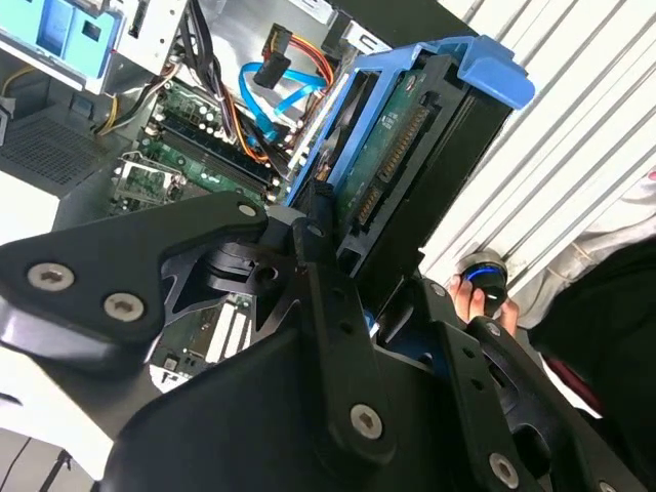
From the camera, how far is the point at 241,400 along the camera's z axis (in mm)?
65

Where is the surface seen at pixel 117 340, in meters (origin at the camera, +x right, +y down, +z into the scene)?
(-0.032, 0.015, 0.062)

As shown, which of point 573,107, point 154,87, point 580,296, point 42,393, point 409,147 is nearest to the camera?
point 42,393

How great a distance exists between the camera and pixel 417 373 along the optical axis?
90mm

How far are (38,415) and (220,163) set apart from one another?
422 millimetres

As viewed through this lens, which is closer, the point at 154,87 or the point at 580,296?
the point at 154,87

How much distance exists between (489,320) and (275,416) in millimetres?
82

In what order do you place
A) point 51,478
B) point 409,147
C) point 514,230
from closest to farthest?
1. point 409,147
2. point 514,230
3. point 51,478

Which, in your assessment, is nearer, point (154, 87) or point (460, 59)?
point (460, 59)

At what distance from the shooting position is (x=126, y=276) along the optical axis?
7.2 cm

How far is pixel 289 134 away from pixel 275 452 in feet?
1.230

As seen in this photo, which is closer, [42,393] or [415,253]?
[42,393]

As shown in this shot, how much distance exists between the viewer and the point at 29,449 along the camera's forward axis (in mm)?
1320

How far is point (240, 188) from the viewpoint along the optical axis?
1.596ft

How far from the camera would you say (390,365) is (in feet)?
0.289

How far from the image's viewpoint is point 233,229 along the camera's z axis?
0.101 meters

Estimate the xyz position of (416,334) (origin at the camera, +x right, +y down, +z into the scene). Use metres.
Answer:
(0.025, 0.025, 0.112)

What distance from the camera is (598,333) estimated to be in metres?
0.801

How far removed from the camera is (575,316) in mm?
827

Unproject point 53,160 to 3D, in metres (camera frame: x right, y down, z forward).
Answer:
(-0.254, -0.078, 0.375)

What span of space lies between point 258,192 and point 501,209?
1.009 feet

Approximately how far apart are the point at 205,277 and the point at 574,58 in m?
0.480

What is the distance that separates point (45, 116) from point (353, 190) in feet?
1.399
